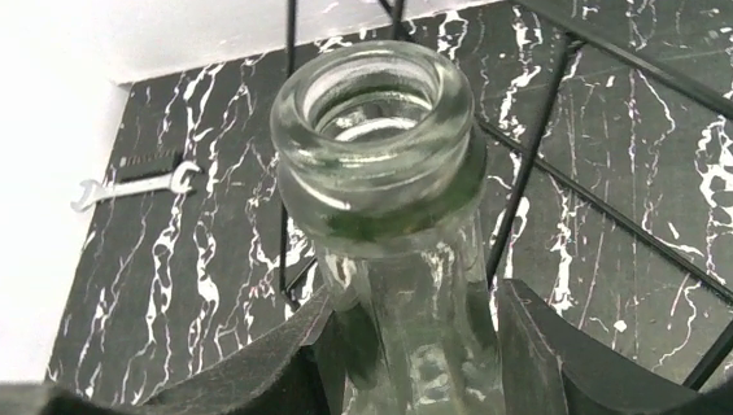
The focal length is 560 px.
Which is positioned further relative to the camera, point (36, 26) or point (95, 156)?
point (95, 156)

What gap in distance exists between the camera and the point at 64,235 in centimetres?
60.9

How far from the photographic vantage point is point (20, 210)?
59.4 centimetres

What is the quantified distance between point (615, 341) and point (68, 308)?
49.4cm

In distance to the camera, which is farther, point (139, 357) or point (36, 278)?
point (36, 278)

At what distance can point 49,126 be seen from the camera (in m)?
0.623

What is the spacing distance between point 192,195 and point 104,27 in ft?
0.638

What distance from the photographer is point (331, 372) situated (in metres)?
0.117

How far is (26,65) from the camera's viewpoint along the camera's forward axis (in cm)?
60.7

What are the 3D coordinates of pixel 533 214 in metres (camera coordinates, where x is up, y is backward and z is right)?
(-0.005, -0.360, 0.110)

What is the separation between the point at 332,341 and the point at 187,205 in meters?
0.442

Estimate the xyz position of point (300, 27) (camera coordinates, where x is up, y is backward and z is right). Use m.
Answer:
(0.161, -0.520, -0.058)

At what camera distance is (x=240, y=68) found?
0.568m

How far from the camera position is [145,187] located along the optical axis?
0.567 m

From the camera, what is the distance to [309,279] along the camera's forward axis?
434 mm

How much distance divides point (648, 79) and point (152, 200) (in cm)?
44.5

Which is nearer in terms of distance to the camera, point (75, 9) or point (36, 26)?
point (75, 9)

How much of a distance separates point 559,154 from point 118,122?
52.7 cm

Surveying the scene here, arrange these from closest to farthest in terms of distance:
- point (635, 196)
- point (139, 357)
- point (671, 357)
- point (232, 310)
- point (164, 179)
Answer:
point (671, 357) < point (635, 196) < point (232, 310) < point (139, 357) < point (164, 179)

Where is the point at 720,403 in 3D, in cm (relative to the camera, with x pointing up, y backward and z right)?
(-1.4, -3.7, 2.5)

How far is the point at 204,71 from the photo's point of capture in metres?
0.593

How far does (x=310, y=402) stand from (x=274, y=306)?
1.146ft

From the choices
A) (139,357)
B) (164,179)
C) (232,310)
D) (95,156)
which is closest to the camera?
(232,310)
